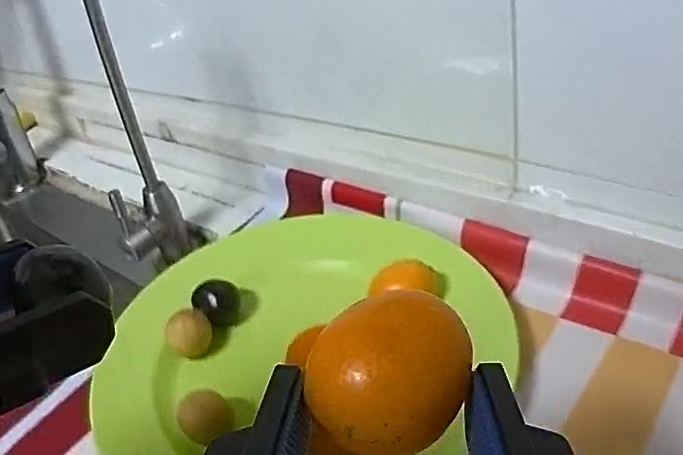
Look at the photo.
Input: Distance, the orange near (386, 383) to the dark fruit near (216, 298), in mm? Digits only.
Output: 236
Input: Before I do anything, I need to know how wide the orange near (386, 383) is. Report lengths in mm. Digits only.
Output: 33
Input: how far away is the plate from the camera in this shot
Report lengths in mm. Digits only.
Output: 359
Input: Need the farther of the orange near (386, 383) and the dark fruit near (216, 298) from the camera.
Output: dark fruit
